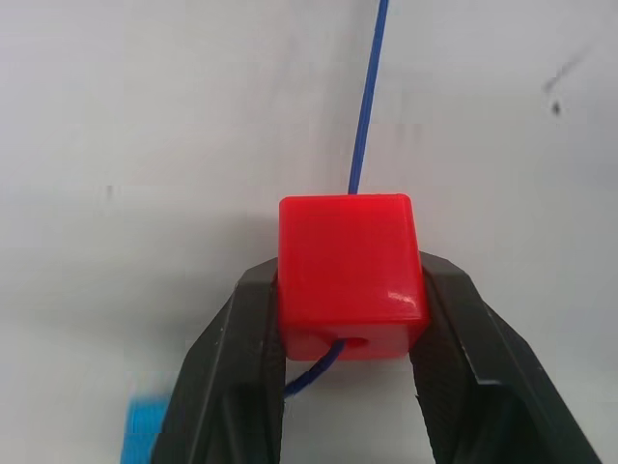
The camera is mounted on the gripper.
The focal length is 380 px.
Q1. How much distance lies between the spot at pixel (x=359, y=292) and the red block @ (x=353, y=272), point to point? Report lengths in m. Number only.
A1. 0.004

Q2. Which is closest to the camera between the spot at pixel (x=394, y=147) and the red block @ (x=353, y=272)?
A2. red block @ (x=353, y=272)

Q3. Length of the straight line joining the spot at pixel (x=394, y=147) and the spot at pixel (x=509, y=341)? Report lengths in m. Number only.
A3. 0.069

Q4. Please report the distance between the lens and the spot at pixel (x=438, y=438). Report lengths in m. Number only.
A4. 0.072

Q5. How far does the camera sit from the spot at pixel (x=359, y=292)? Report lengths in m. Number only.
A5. 0.074

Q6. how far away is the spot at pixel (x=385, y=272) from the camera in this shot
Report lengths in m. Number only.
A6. 0.075

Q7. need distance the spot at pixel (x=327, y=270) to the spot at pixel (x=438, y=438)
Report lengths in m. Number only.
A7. 0.039

